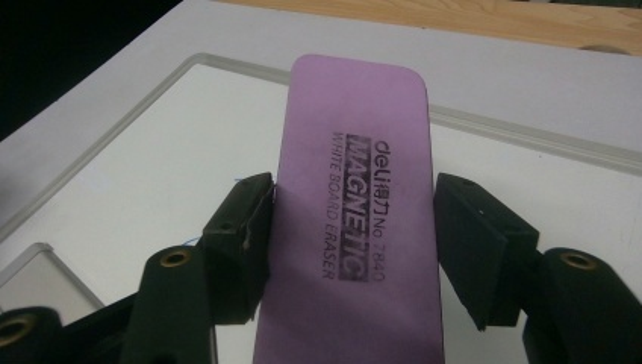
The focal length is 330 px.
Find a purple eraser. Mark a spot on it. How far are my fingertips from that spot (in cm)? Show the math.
Where the fingertips would meet: at (346, 201), depth ≈ 11.2 cm
Purple eraser: at (350, 307), depth ≈ 8.2 cm
Forward = object depth - fingertip depth = 8.2 - 11.2 = -3.0 cm
Right of the fingertips ≈ -0.1 cm
Down from the fingertips ≈ 2.5 cm
Straight-line distance = sqrt(forward^2 + right^2 + down^2) = sqrt((-3.0)^2 + (-0.1)^2 + 2.5^2) = 3.9 cm
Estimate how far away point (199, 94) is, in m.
0.344
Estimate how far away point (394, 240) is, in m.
0.088
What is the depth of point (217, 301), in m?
0.073
